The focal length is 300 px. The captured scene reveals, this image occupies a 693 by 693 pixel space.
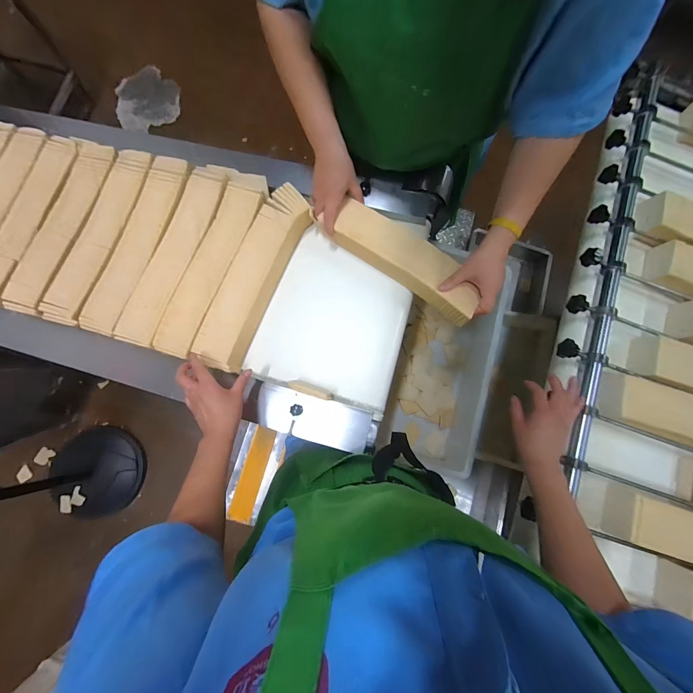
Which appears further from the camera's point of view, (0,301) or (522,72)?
(0,301)

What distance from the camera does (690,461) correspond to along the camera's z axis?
21.81 inches

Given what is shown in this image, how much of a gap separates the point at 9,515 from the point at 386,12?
7.499 feet

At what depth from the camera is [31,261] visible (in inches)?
24.39

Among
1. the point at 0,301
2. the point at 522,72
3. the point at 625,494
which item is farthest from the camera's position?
the point at 0,301

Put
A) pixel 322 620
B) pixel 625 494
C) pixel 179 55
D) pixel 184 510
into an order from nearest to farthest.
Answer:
1. pixel 322 620
2. pixel 184 510
3. pixel 625 494
4. pixel 179 55

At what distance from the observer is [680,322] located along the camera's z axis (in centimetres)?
56.4

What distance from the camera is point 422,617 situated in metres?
0.19

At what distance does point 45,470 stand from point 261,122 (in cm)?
215.5

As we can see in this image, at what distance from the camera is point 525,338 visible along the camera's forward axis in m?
1.35

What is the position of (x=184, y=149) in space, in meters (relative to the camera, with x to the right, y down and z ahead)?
(-0.377, -0.459, 0.705)

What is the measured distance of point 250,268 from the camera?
0.59 m

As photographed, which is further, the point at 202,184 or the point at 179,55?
the point at 179,55

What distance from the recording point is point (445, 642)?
181mm

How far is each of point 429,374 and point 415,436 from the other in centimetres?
20.9

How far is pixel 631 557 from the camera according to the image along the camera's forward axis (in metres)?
0.51

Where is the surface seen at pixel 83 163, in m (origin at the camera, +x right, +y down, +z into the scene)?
(-0.562, -0.391, 0.648)

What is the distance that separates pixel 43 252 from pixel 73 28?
173.5cm

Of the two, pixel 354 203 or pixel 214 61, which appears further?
pixel 214 61

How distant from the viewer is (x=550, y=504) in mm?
421

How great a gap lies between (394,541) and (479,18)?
57.1 centimetres

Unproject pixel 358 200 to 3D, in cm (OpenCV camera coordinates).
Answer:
(2.2, -28.3, 58.9)

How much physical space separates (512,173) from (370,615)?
24.10 inches
